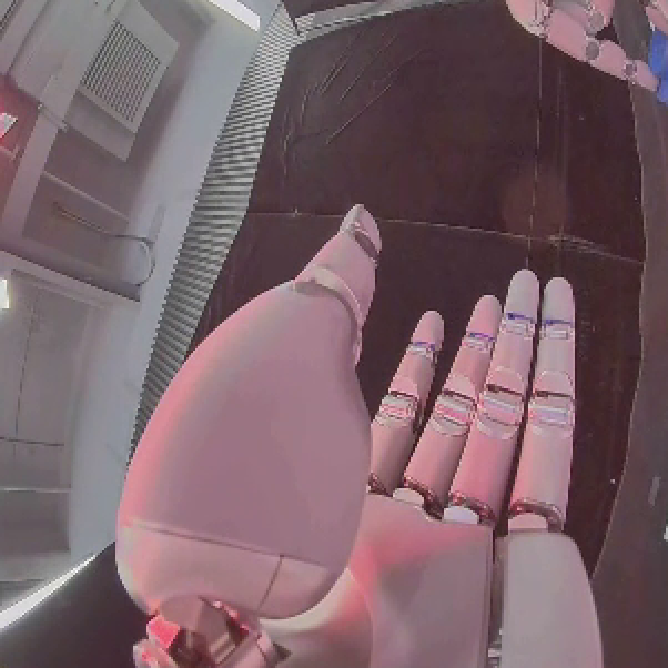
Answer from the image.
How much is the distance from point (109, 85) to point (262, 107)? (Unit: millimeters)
1263 millimeters
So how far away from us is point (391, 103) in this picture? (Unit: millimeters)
949 millimeters
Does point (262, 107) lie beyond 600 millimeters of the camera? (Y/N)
Y
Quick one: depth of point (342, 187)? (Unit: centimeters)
100.8 centimeters
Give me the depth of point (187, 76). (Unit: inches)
71.6 inches
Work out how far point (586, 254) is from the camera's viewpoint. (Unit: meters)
0.564 meters
